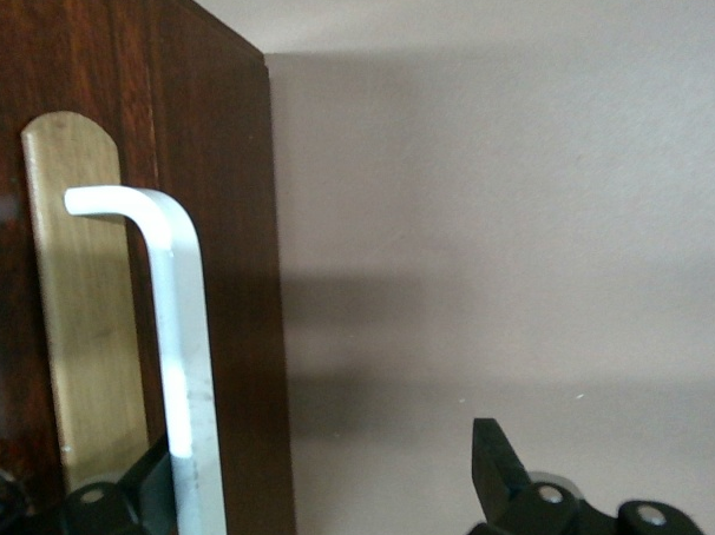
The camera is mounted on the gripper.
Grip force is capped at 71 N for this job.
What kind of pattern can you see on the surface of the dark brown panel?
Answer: Wood grain
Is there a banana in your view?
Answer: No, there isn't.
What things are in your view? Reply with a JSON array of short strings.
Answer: ["dark brown wooden panel", "light wooden plate with a rounded top", "silver bent handle", "pale wall", "black gripper fingers"]
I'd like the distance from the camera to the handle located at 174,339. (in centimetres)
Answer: Around 12.3 centimetres.
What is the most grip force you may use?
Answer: 71 N
